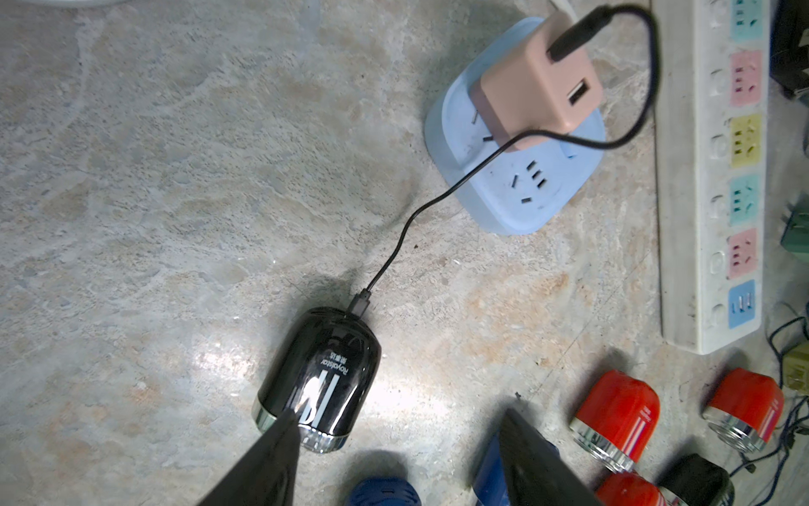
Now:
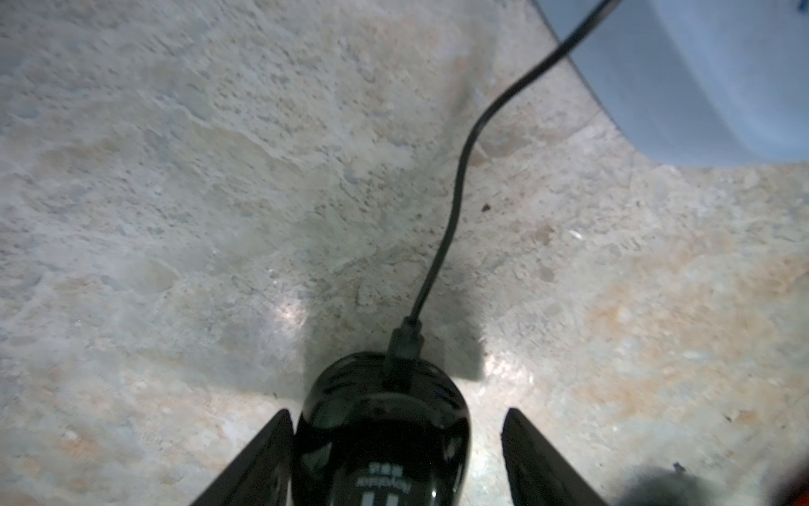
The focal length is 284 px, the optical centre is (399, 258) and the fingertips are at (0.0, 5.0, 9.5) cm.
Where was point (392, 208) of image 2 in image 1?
[371, 244]
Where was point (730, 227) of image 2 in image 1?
[522, 262]
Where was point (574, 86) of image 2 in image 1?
[452, 196]
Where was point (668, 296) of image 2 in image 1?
[501, 295]
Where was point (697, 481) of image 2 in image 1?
[528, 404]
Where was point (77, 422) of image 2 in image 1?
[150, 374]
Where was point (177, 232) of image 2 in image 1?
[253, 249]
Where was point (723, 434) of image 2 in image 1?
[536, 373]
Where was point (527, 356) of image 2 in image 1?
[437, 326]
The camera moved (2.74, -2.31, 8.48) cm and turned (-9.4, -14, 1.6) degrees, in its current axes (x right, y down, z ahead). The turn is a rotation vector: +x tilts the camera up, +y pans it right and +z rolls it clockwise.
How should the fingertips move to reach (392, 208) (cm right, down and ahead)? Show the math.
In image 1: (371, 244)
Lens distortion: small
With the camera's turn undone = (371, 244) rotated by (9.4, 14, -1.6) degrees = (440, 196)
Disparity in x = 440 - 392 = 48 px
Pixels from centre = 440 - 399 = 41 px
Depth = (focal length * move right - pixels from centre * move ahead) / disparity = (284 * 2.74 - 41 * 8.48) / 48 = (778.16 - 347.68) / 48 = 430.48 / 48 = 9.0 cm
Right of the camera = (x - centre x) * depth / focal length = (392 - 399) * 9.0 / 284 = -0.2 cm
Down from the camera = (y - centre y) * depth / focal length = (208 - 258) * 9.0 / 284 = -1.6 cm
Offset = (right, down, depth) - fingertips = (-0.2, -1.6, 9.0) - (0.0, 5.0, 9.5) = (-0.2, -6.6, -0.5) cm
Between the fingers? no
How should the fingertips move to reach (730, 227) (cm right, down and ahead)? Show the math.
In image 1: (522, 262)
Lens distortion: small
With the camera's turn undone = (522, 262) rotated by (9.4, 14, -1.6) degrees = (618, 207)
Disparity in x = 618 - 730 = -112 px
Pixels from centre = 618 - 399 = 219 px
Depth = (focal length * move right - pixels from centre * move ahead) / disparity = (284 * 2.74 - 219 * 8.48) / (-112) = (778.16 - 1857.12) / (-112) = -1078.96 / (-112) = 9.6 cm
Right of the camera = (x - centre x) * depth / focal length = (730 - 399) * 9.6 / 284 = 11.2 cm
Down from the camera = (y - centre y) * depth / focal length = (227 - 258) * 9.6 / 284 = -1.0 cm
Offset = (right, down, depth) - fingertips = (11.2, -1.0, 9.6) - (0.0, 5.0, 9.5) = (11.2, -6.0, 0.1) cm
Between the fingers? no
